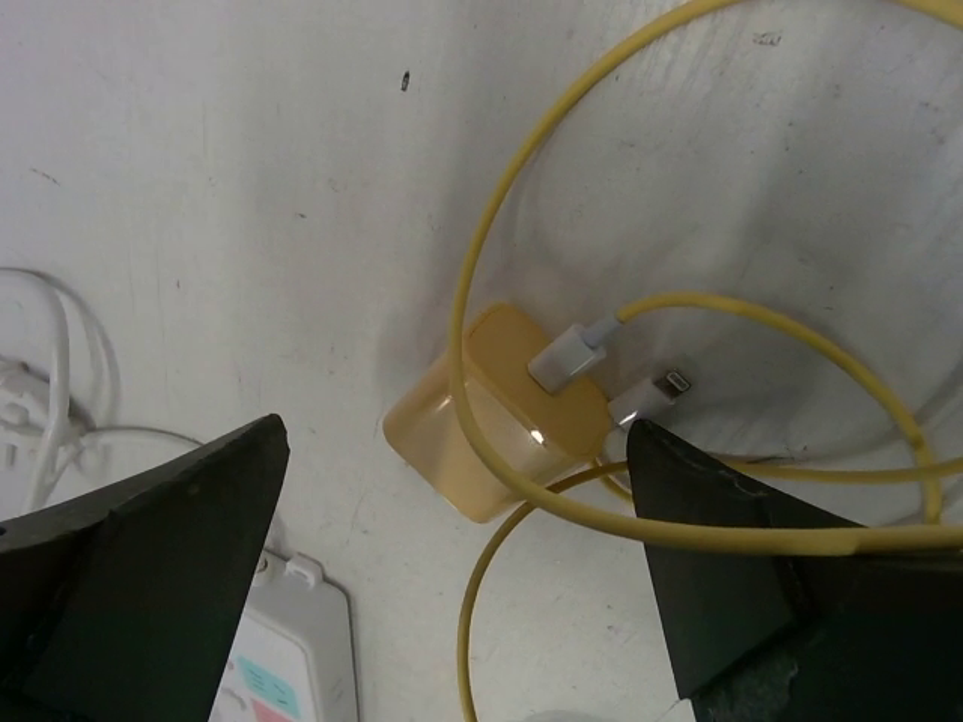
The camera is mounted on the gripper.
Q: What is the Euclidean distance from the gripper fingertips to the yellow plug?
A: 1.1 inches
Q: Left or right of the claw is the white power strip at (289, 673)?
A: left
